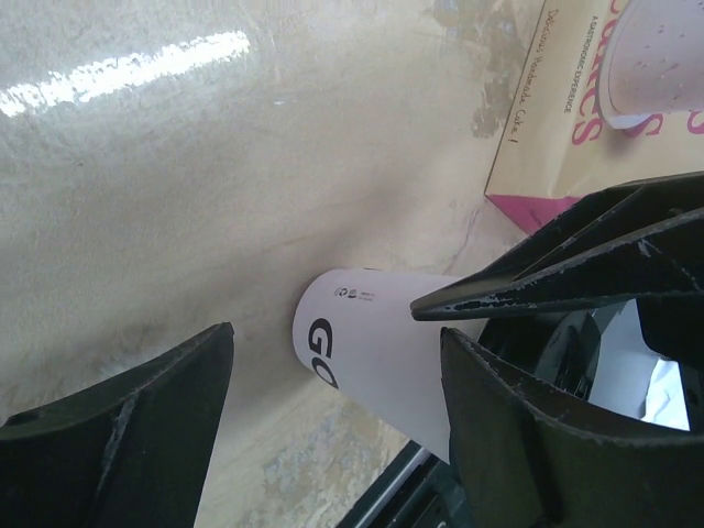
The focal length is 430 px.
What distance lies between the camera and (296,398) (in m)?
0.241

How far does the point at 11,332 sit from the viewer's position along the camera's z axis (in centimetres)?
15.0

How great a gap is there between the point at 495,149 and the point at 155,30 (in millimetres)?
257

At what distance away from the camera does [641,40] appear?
0.939ft

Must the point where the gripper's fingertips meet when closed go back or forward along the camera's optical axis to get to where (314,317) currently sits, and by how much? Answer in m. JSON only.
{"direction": "forward", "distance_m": 0.065}

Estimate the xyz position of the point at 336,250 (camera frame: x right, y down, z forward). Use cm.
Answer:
(-1.3, -1.0, 24.6)

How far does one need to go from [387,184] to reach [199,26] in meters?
0.132

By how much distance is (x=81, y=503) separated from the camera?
0.218 ft

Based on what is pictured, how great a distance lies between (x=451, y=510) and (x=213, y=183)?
330 mm

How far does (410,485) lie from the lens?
33.0 cm

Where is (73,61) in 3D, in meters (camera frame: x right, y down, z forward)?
(-0.102, -0.073, 0.151)

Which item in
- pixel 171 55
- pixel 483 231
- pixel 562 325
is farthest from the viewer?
pixel 483 231

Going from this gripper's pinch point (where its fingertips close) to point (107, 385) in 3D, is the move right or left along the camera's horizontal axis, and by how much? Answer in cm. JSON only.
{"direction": "left", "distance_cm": 4.6}

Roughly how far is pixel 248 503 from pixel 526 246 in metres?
0.196

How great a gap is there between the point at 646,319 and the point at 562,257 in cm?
4.8

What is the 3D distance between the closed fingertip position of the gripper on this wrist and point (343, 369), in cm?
5.1

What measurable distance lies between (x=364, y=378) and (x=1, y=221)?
0.474ft

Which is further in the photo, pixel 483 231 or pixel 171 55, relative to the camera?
pixel 483 231

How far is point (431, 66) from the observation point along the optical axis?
0.277 metres

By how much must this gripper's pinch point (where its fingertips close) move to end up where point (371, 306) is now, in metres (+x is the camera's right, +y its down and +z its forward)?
(0.014, -0.007, 0.041)

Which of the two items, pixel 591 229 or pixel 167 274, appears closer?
pixel 591 229

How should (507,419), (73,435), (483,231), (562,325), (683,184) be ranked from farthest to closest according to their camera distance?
(483,231), (562,325), (683,184), (507,419), (73,435)

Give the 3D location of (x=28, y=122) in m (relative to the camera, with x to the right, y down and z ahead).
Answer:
(-0.113, -0.050, 0.145)

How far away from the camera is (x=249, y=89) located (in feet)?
0.644

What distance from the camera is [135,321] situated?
17.8cm

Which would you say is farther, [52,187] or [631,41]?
[631,41]

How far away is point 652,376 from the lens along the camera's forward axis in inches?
31.13
